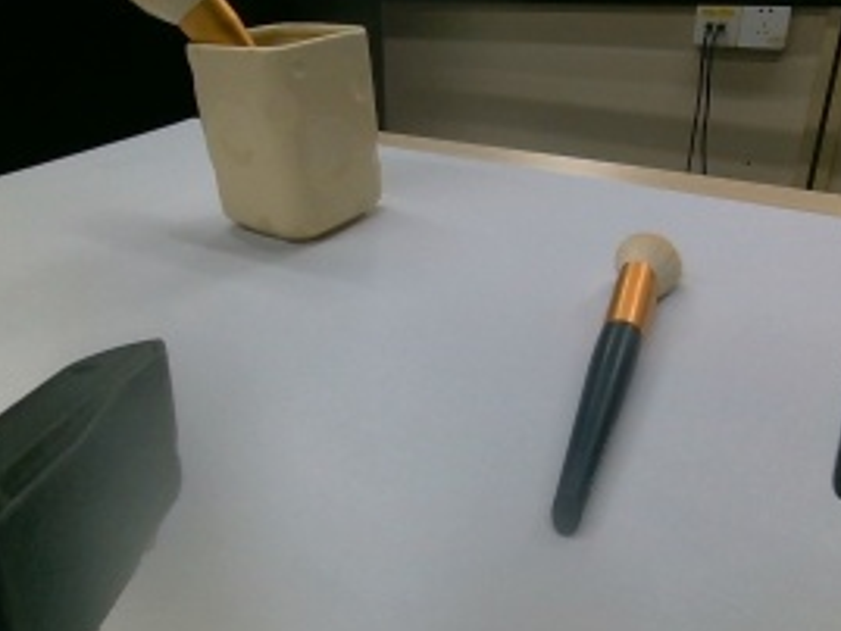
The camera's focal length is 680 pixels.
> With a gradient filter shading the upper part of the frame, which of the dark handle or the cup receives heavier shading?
the cup
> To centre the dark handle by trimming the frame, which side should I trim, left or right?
left
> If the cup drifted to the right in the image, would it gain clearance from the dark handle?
no
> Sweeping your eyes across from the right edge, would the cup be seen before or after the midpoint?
after
